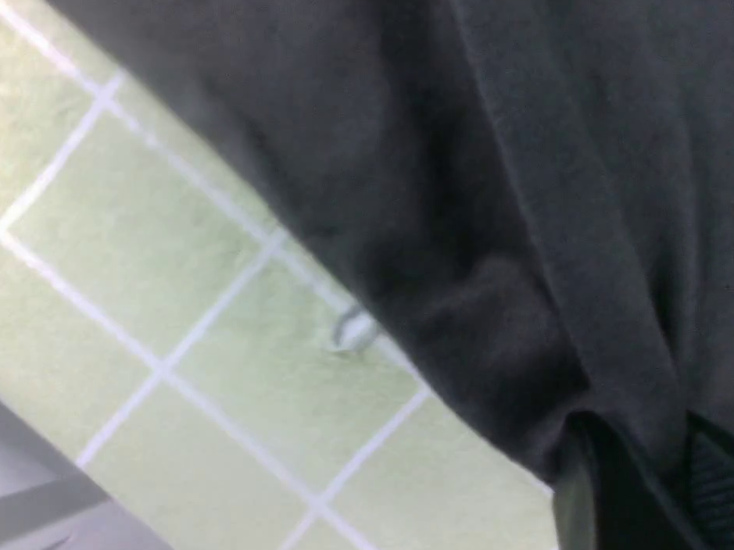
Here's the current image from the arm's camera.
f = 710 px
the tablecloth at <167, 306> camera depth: 17 centimeters
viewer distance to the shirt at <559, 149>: 15 centimeters
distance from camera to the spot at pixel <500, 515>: 17 centimeters
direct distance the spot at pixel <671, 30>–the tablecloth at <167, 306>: 12 centimeters
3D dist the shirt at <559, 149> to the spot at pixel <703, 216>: 3 centimeters
